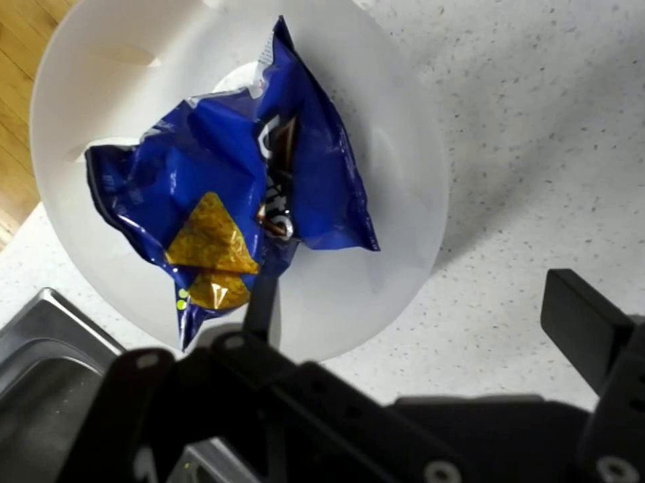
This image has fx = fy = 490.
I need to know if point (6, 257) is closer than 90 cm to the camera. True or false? true
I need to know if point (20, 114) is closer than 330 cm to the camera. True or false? true
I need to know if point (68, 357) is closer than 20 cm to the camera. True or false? false
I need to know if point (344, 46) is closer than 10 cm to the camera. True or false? false
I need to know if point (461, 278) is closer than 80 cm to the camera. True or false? true
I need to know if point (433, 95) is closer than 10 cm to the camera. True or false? false
